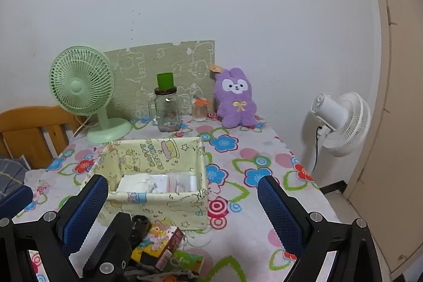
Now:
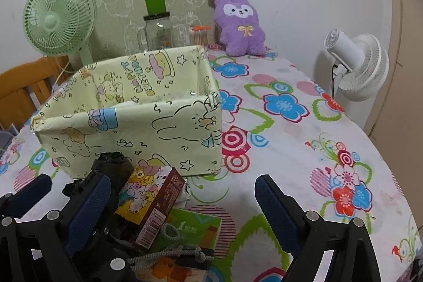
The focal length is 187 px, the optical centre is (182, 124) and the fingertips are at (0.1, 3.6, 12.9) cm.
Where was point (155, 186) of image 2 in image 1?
[167, 237]
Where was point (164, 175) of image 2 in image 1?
[172, 231]
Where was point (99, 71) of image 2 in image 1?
[122, 147]
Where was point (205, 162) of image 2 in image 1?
[197, 223]
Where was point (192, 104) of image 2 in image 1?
[190, 195]
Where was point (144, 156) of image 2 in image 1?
[159, 218]
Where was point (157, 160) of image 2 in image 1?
[167, 221]
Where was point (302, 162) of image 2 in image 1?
[264, 224]
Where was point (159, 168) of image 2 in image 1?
[169, 226]
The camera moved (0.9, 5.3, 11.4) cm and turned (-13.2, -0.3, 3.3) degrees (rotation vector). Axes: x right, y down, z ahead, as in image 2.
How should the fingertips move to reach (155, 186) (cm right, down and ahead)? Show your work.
Same point in image 1: (167, 237)
Lens distortion: significant, but it mostly cancels in the depth
With the camera's turn undone = (167, 237) rotated by (13.2, 0.3, -3.3) degrees = (174, 185)
Shift in x = 174 - 155 = 19 px
Pixels from centre = 174 - 182 = -8 px
Depth = (focal length * move right - pixels from centre * move ahead) / shift = (187 * 0.9 - (-8) * 11.4) / 19 = (168.3 - (-91.2)) / 19 = 259.5 / 19 = 13.7 cm
Right of the camera ~ -2.0 cm
Down from the camera ~ 4.8 cm
Offset = (right, down, depth) - fingertips = (-2.0, 4.8, 13.7) - (0.1, 3.6, 12.9) = (-2.1, 1.2, 0.8) cm
Between the fingers? maybe
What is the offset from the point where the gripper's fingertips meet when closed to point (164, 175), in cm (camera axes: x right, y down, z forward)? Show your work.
Same point in image 1: (172, 231)
Lens distortion: significant, but it mostly cancels in the depth
With the camera's turn undone = (172, 231) rotated by (13.2, 0.3, -3.3) degrees = (178, 180)
Shift in x = 178 - 164 = 14 px
Pixels from centre = 178 - 182 = -4 px
Depth = (focal length * move right - pixels from centre * move ahead) / shift = (187 * 0.9 - (-4) * 11.4) / 14 = (168.3 - (-45.6)) / 14 = 213.9 / 14 = 15.3 cm
Right of the camera = (x - centre x) * depth / focal length = (164 - 182) * 15.3 / 187 = -1.5 cm
Down from the camera = (y - centre y) * depth / focal length = (175 - 124) * 15.3 / 187 = 4.2 cm
Offset = (right, down, depth) - fingertips = (-1.5, 4.2, 15.3) - (0.1, 3.6, 12.9) = (-1.6, 0.6, 2.4) cm
Between the fingers? no
